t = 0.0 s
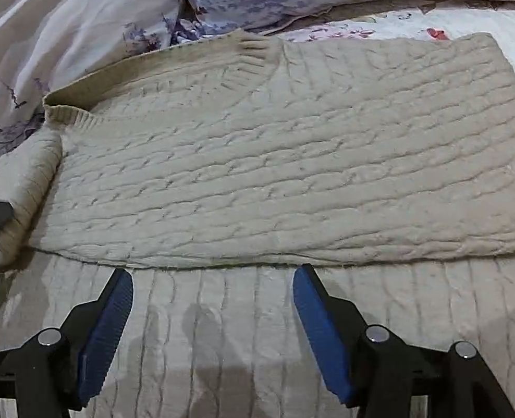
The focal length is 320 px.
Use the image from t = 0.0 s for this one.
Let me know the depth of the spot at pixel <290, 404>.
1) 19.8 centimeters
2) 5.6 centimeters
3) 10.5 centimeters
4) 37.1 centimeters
3
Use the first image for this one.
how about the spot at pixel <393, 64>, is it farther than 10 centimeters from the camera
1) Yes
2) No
1
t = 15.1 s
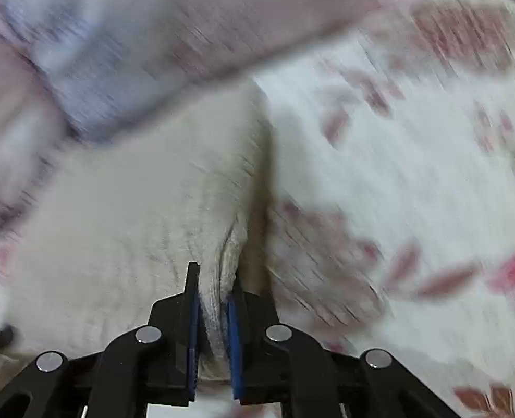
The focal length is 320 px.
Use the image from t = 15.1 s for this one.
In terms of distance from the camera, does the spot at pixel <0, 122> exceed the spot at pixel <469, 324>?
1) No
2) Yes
2
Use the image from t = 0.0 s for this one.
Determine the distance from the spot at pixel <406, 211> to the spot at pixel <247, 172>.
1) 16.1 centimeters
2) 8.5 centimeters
2
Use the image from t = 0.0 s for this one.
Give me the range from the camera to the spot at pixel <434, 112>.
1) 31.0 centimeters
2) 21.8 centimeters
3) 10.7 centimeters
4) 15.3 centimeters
4
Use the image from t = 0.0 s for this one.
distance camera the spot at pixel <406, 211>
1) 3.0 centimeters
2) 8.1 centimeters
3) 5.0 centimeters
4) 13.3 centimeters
4
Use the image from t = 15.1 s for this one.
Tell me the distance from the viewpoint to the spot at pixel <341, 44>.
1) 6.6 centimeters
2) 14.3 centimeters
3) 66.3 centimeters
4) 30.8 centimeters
4
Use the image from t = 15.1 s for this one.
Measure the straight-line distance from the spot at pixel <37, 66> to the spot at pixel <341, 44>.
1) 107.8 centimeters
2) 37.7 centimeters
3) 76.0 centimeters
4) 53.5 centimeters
2
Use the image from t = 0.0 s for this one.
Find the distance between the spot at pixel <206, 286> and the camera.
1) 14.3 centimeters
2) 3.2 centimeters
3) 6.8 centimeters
1
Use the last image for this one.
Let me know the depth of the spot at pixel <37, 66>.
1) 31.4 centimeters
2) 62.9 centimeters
1
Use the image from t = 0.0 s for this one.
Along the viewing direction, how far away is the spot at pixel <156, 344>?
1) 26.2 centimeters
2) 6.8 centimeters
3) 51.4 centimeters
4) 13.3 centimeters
4
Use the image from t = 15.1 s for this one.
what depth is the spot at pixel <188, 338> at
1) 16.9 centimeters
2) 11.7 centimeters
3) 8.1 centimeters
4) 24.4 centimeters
3
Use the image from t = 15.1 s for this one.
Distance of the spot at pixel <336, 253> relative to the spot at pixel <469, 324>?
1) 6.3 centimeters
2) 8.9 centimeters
2
